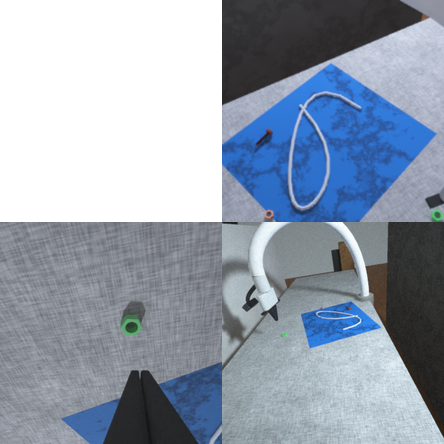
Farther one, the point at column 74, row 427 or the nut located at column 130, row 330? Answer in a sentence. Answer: Checking the point at column 74, row 427 against the nut located at column 130, row 330, the farther from the camera turns out to be the point at column 74, row 427.
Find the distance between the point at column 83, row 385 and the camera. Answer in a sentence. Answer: From the viewpoint of this photo, the point at column 83, row 385 is 20.1 cm away.
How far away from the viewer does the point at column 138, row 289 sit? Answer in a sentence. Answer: From the lens, the point at column 138, row 289 is about 14.3 cm away.
